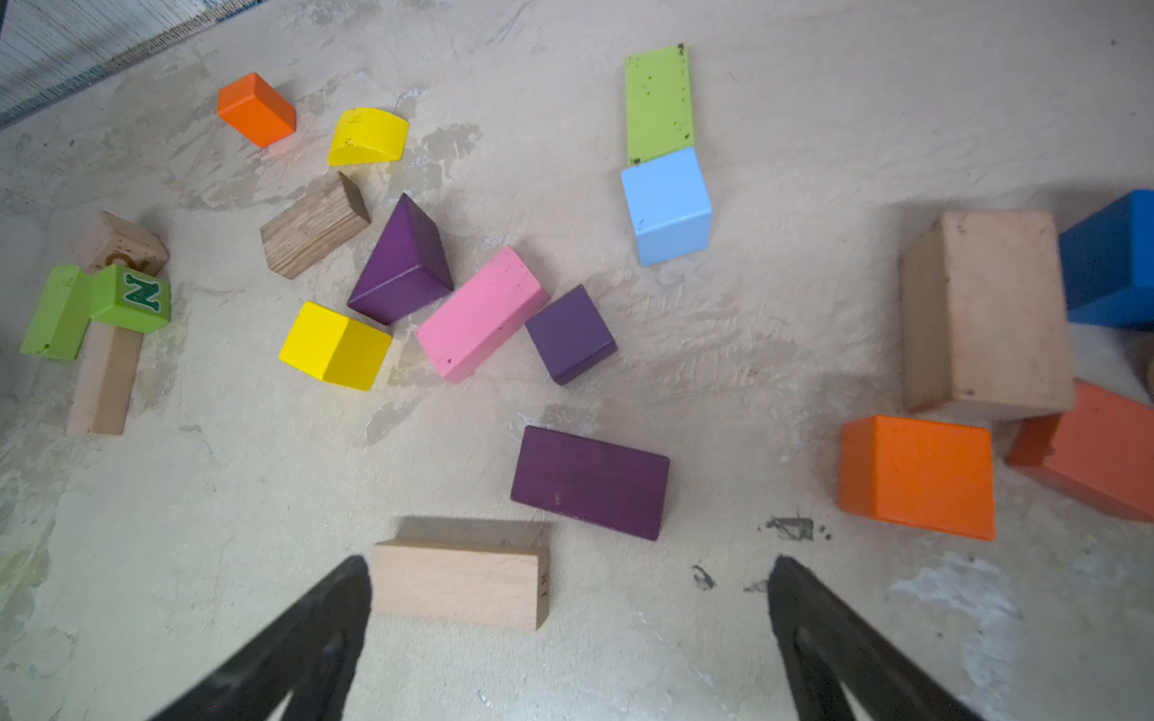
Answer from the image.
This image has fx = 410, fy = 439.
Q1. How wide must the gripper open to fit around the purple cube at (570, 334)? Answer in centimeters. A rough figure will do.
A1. 3

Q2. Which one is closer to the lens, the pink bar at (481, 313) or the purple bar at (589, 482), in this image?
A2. purple bar

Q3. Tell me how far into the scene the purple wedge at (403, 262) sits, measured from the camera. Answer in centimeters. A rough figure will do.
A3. 19

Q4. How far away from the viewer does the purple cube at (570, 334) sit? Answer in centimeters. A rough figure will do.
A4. 18

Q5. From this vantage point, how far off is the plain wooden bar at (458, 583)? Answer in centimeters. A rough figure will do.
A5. 16

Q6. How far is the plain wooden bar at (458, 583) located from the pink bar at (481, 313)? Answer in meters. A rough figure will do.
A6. 0.11

